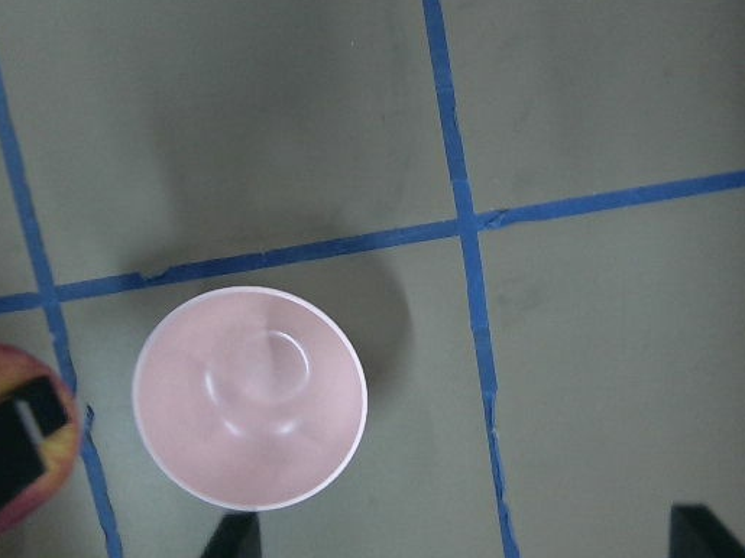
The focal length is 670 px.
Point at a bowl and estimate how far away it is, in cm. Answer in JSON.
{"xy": [250, 399], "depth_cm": 40.4}
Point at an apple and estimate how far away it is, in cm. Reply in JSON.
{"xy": [3, 369], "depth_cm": 26.5}
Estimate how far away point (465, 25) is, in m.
0.370
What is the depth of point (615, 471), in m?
0.419
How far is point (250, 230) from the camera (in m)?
0.386
